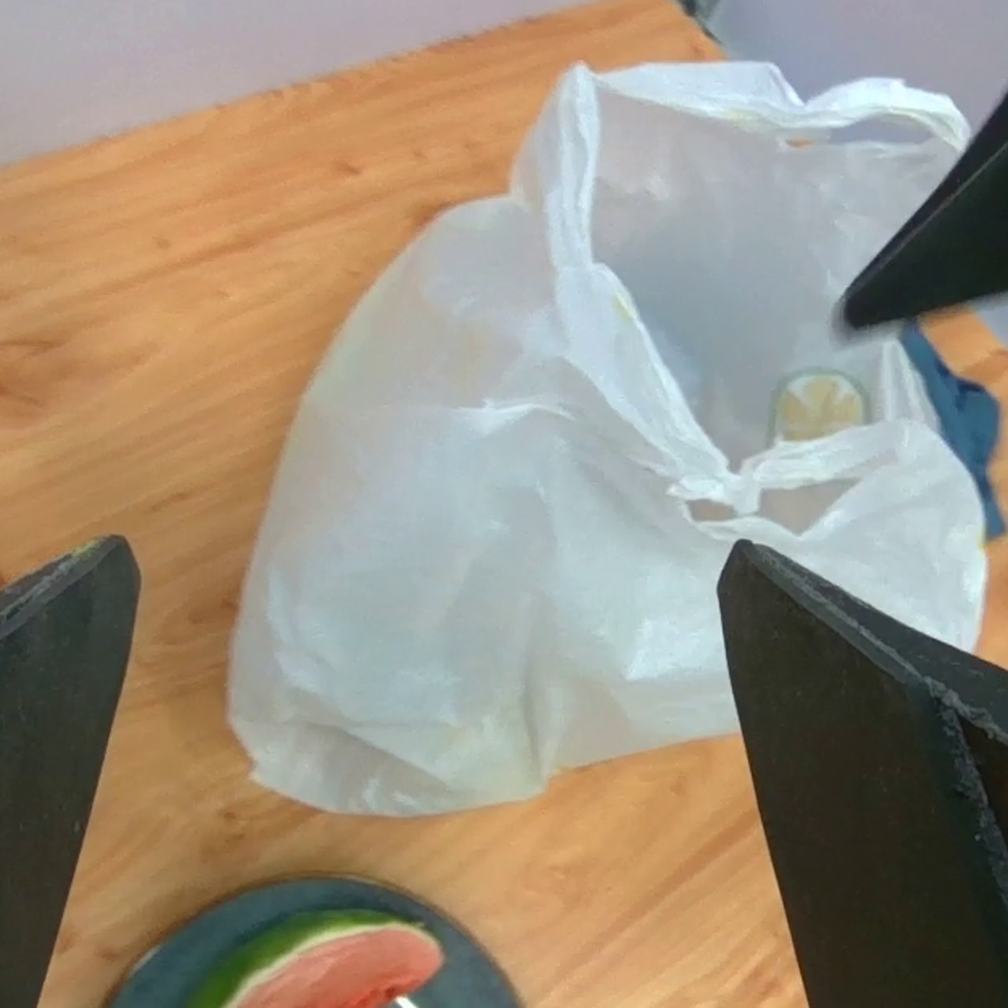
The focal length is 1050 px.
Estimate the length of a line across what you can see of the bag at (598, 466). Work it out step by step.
True size ≈ 30.5 cm
Edge pixels: (581, 68), (612, 756)
Size in the image = √((612 - 581)² + (756 - 68)²) = 689 px
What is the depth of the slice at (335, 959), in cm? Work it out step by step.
True size ≈ 9.7 cm
Edge pixels: (226, 959), (442, 959)
Size in the image = 442 - 226 = 216 px
Depth = focal length × true size / size in the image = 1050 × 9.7 / 216 = 47.2 cm
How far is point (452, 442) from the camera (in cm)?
38.2
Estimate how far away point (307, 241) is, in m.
0.697
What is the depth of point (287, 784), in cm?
48.4
